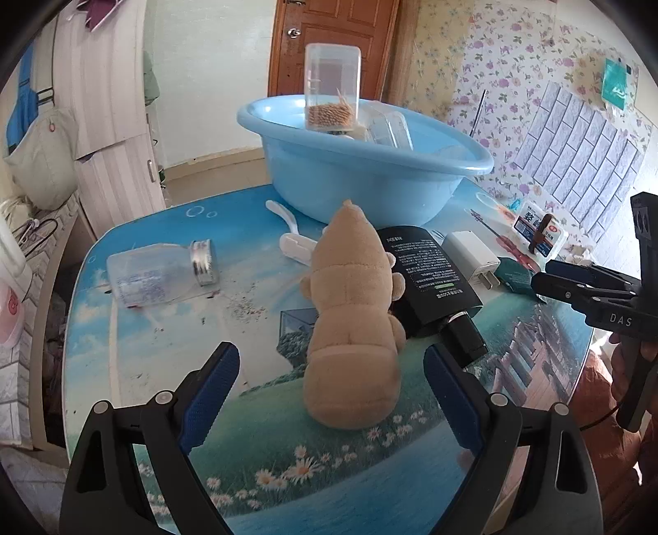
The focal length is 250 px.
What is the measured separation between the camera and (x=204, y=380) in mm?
79

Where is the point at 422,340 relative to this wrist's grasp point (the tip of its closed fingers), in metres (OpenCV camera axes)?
(0.060, 0.008, 0.022)

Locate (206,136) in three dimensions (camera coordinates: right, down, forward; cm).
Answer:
(-74.9, -83.6, 122.2)

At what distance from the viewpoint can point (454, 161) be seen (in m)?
0.14

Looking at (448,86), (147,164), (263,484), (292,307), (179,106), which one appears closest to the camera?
(263,484)

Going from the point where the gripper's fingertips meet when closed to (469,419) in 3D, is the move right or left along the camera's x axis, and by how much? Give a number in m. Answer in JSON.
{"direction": "right", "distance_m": 0.045}

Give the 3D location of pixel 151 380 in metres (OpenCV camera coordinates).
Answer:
(-0.106, 0.062, 0.112)

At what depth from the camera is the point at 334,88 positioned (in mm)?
120

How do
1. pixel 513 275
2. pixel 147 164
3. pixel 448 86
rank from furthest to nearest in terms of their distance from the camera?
pixel 448 86 → pixel 147 164 → pixel 513 275

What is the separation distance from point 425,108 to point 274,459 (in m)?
1.91

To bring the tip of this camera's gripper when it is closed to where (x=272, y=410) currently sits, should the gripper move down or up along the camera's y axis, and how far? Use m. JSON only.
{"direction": "down", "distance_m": 0.035}

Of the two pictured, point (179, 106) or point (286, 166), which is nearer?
point (286, 166)

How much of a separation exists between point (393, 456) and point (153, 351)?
0.498 ft

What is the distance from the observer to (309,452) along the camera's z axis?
0.335ft

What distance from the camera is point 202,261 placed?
144mm

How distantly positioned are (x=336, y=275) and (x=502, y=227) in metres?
0.29

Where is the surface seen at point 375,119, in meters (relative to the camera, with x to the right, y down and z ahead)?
(0.033, -0.115, 0.159)

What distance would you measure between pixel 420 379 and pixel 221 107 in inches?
62.94

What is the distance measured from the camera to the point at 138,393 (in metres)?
0.10

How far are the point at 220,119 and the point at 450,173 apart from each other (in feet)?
5.06

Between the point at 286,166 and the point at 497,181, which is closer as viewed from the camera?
the point at 286,166

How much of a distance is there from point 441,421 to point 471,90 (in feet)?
5.55

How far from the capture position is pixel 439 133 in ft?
0.85

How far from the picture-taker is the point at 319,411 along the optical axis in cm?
9.3

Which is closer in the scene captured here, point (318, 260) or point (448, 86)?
point (318, 260)

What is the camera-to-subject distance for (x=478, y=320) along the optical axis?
169 mm

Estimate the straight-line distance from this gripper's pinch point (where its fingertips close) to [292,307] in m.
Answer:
0.04
